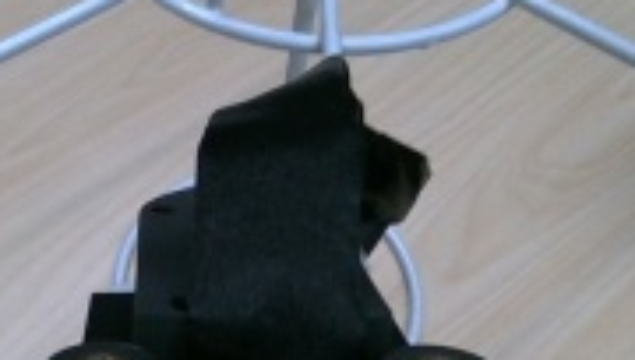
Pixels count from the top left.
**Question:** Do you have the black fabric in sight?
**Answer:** Yes.

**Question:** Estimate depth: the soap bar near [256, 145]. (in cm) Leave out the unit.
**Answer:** Not visible.

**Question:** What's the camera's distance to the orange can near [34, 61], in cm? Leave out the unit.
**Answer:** Orange can not found.

